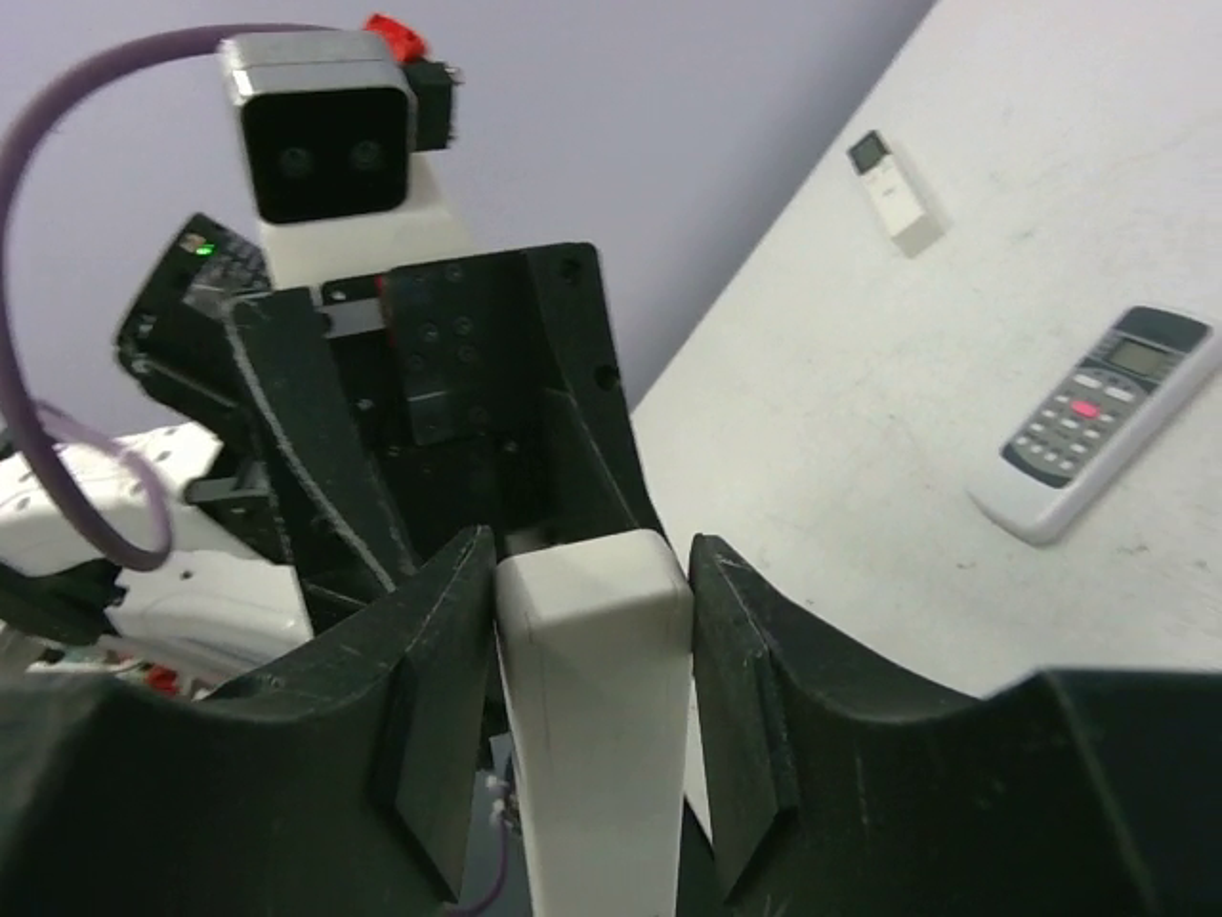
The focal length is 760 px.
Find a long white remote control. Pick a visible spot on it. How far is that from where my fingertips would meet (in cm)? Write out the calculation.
Where the fingertips would meet: at (592, 551), depth ≈ 14.9 cm
Long white remote control: at (1152, 362), depth ≈ 35.9 cm
Ahead = object depth - fingertip depth = 35.9 - 14.9 = 21.0 cm
Right of the fingertips ≈ 26.6 cm
Down from the fingertips ≈ -6.4 cm
Total distance = sqrt(ahead^2 + right^2 + down^2) = sqrt(21.0^2 + 26.6^2 + (-6.4)^2) = 34.5 cm
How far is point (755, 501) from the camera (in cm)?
55.8
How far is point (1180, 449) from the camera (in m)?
0.34
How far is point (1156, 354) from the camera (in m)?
0.36
